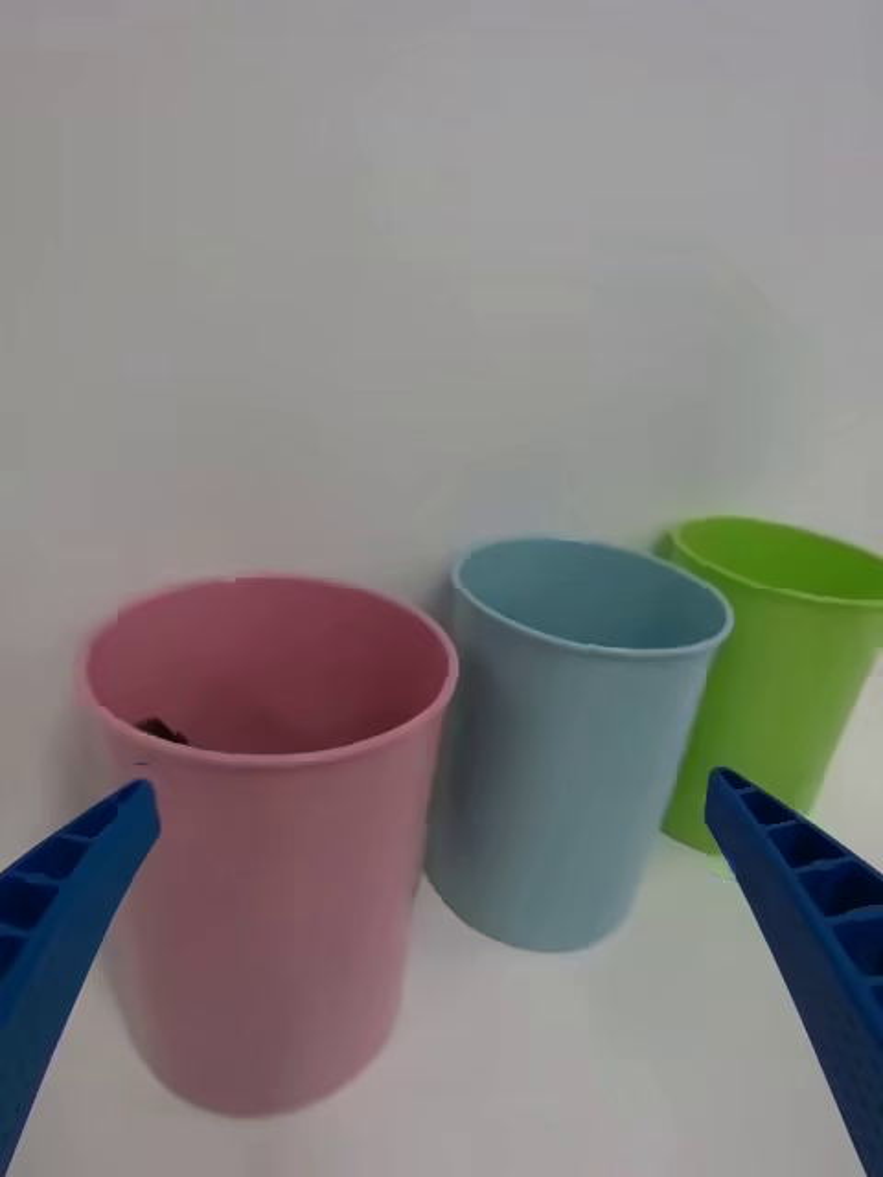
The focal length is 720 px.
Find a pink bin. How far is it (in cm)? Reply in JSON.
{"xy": [271, 925], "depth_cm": 29.7}
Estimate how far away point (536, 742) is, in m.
0.396
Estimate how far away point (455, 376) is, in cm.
42.5
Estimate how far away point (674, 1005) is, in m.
0.434
